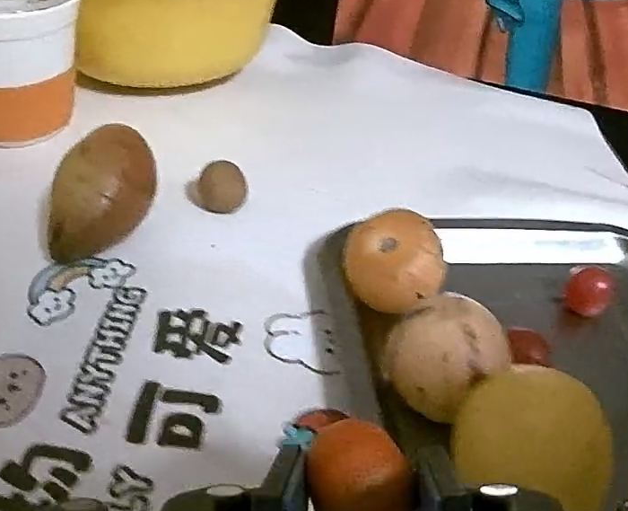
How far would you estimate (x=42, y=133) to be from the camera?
1.345 ft

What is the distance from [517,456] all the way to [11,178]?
32.6cm

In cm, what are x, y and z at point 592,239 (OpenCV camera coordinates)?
(16.0, -1.1, 36.2)

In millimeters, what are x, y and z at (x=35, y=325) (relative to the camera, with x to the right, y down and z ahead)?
(-123, 29, 275)

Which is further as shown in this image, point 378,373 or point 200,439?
point 378,373

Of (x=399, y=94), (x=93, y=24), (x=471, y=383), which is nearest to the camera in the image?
(x=471, y=383)

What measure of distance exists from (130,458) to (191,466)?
0.89 inches

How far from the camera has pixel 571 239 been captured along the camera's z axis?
14.18 inches

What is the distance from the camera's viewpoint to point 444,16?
844 mm

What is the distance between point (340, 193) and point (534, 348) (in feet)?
0.56

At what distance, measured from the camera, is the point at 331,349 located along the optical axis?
28.6 cm

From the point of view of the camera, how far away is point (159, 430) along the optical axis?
0.779ft

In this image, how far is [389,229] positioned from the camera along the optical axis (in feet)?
0.98

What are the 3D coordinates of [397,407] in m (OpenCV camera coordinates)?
(0.033, 0.060, 0.258)

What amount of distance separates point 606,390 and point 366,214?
0.17 metres

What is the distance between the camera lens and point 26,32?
36.1 cm

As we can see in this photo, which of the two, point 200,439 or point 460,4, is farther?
point 460,4

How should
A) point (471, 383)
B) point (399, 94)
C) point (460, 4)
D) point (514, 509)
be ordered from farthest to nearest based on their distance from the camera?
point (460, 4) > point (399, 94) > point (471, 383) > point (514, 509)

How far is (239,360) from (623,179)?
364mm

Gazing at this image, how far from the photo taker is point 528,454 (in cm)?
18.9

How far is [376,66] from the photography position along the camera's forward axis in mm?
598

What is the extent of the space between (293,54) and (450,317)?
0.42m

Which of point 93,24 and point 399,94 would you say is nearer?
point 93,24
